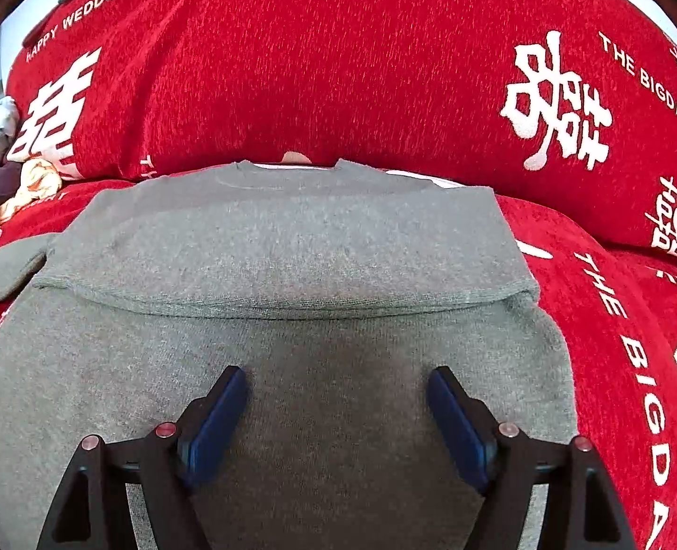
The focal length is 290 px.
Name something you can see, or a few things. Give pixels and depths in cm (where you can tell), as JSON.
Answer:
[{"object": "red cover", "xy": [626, 376]}, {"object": "grey sweater", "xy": [268, 352], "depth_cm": 12.3}]

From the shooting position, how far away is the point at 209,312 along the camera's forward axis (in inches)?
5.28

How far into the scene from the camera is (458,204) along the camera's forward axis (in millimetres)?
224

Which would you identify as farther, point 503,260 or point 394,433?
point 503,260

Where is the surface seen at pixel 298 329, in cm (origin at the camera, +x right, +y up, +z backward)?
(-1.9, -2.5, -13.2)

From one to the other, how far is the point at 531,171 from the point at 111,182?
2.141 feet

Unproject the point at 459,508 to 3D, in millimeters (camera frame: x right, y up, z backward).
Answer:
(44, -83, -71)

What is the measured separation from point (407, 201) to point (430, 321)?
124 mm

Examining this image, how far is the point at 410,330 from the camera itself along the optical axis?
0.133 metres

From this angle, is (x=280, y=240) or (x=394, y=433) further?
(x=280, y=240)

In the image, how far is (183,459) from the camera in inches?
2.32

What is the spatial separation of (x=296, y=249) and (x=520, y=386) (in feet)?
0.473

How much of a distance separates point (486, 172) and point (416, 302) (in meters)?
0.271

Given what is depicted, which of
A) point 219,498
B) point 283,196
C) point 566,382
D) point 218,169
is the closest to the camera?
point 219,498

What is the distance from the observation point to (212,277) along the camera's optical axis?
0.481 ft

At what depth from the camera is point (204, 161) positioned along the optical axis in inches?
14.19

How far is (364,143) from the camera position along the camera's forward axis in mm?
316

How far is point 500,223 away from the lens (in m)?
0.209
